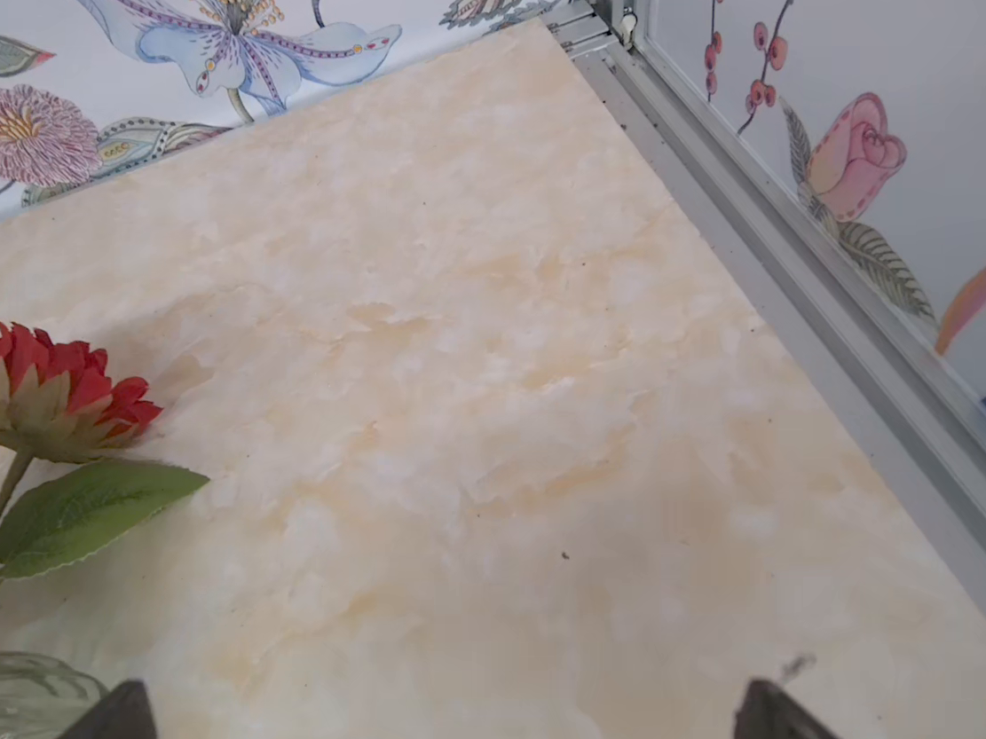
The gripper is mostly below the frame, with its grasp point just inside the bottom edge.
Straight-line range from the fingertips to the red bloom located at (x=27, y=391): 25.3 centimeters.
